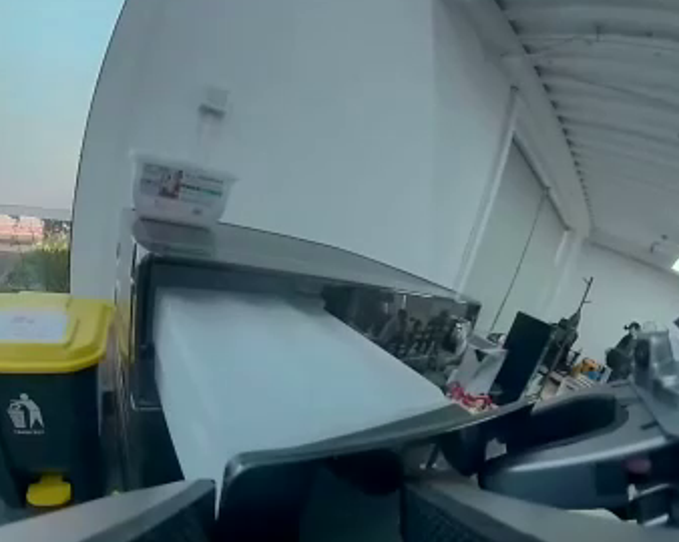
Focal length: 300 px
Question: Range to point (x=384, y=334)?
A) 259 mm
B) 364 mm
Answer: B

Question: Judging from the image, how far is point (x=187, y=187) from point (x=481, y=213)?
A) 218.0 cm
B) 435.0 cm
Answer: A

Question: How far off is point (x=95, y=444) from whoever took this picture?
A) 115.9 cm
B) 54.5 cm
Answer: B

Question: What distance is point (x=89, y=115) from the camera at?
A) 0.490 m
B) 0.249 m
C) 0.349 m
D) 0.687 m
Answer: D

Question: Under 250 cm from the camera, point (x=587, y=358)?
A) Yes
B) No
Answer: B

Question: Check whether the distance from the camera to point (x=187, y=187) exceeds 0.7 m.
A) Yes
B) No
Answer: B

